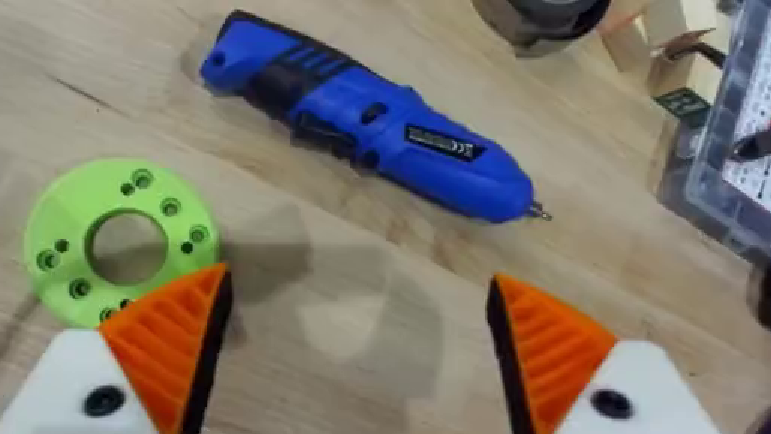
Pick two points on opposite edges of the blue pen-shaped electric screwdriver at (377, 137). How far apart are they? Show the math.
Actual size ~ 4.7 cm
Edge pixels: (363, 166), (403, 87)
Size in the image = sqrt((403 - 363)**2 + (166 - 87)**2) = 89 px
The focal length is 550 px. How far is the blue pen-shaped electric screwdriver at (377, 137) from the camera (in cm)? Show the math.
Depth = focal length * actual size / size in the image = 550 * 4.7 / 89 = 29.0 cm
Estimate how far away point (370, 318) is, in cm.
32.9
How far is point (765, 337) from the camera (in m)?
0.450
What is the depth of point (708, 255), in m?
0.431
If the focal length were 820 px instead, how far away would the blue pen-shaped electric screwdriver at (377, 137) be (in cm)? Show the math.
Depth = focal length * actual size / size in the image = 820 * 4.7 / 89 = 43.3 cm
